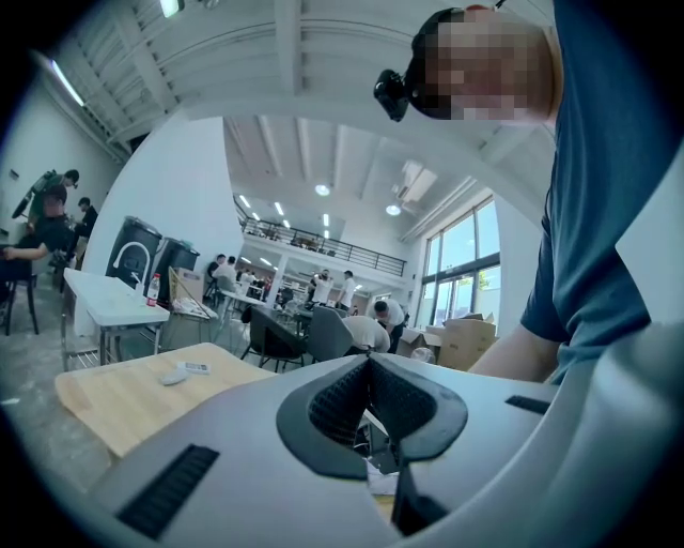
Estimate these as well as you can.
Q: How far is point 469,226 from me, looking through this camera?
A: It's 3.99 metres away.
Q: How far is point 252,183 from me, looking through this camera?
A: It's 6.12 metres away.
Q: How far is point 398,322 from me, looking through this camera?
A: It's 2.20 metres away.
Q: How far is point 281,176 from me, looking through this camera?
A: It's 6.24 metres away.
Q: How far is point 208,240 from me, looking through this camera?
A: It's 2.90 metres away.
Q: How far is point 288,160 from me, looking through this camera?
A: It's 5.35 metres away.
